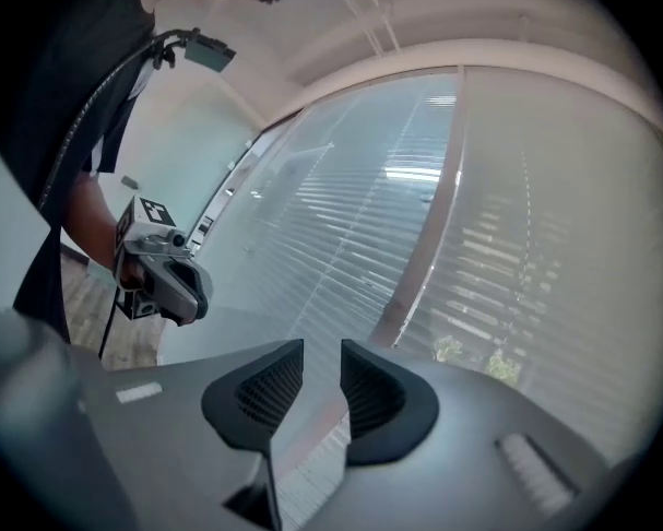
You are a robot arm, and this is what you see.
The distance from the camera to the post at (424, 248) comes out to 249 mm.
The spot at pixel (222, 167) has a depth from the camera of 1364 mm.
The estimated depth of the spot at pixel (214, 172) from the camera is 1327 mm.
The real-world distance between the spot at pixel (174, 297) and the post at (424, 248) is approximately 333 mm.
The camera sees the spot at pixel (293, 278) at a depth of 396 mm.
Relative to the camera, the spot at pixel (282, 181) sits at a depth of 627 mm.
